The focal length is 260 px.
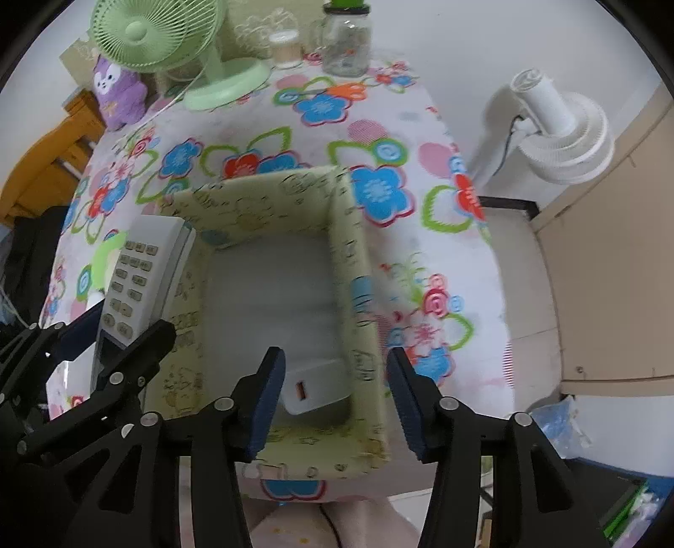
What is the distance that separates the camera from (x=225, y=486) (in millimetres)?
44

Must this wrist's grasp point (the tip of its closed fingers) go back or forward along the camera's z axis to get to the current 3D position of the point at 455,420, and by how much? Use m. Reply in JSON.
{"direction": "back", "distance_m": 0.066}

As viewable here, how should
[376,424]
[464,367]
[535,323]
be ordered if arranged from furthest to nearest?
[535,323] > [464,367] > [376,424]

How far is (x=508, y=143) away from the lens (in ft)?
1.50

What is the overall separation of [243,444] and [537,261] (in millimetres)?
1448

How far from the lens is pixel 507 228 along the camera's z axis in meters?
1.07

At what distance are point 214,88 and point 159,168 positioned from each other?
0.586ft

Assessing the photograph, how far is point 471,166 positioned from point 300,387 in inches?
37.12

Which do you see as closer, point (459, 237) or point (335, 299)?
point (335, 299)

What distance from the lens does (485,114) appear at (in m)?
0.53

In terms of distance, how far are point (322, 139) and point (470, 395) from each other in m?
0.34

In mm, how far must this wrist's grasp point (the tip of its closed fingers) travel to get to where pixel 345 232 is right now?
75

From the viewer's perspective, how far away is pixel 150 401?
0.430 ft

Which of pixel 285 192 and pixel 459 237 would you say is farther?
pixel 459 237

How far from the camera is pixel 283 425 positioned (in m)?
0.20

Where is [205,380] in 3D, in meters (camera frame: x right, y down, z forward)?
(-0.121, 0.086, 0.210)

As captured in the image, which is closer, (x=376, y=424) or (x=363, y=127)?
(x=376, y=424)

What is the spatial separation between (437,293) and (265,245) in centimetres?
17.6

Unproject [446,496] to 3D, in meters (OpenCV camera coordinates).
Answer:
(0.025, 0.046, 0.039)

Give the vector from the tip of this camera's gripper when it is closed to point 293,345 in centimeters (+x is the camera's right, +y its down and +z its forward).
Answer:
(-3.8, 1.4, 9.5)

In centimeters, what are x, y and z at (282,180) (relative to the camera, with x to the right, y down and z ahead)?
(-3.7, -7.5, 16.7)

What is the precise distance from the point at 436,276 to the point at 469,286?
0.126ft

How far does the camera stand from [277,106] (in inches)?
12.50

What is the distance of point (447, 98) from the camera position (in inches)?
19.65

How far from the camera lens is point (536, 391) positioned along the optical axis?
34.45 inches

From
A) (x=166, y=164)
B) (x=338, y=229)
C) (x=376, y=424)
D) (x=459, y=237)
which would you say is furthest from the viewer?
(x=166, y=164)

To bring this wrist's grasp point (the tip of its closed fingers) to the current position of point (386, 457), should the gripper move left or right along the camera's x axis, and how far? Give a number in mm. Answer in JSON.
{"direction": "right", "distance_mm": 27}
